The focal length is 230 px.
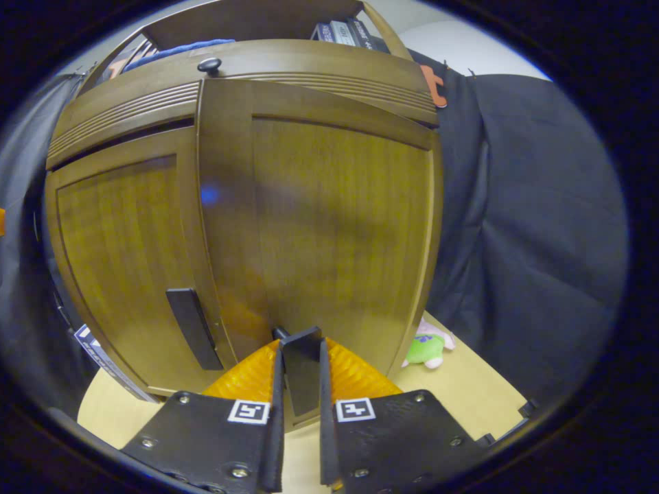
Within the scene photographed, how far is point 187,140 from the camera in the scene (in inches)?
5.80

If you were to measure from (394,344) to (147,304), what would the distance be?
0.390m

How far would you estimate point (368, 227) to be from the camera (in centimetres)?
22.5

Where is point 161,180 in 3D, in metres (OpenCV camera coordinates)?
(-0.154, -0.073, 0.153)

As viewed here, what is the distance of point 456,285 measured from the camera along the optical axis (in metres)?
0.931

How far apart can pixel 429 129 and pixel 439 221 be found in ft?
0.475

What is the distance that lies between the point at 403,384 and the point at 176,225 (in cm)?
61.9

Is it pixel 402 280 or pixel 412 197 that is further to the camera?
pixel 402 280

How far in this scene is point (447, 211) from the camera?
74.8 cm

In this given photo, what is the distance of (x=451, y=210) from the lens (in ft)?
2.477

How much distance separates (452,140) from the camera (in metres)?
0.674

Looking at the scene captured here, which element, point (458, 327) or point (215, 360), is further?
point (458, 327)

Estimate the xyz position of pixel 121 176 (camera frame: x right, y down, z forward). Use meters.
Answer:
(-0.202, -0.084, 0.132)

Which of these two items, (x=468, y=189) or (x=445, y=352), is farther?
(x=468, y=189)

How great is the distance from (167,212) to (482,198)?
107.6 cm

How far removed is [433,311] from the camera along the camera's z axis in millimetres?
932

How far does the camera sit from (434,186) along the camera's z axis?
10.16 inches

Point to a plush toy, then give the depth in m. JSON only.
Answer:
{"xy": [428, 346], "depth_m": 0.481}
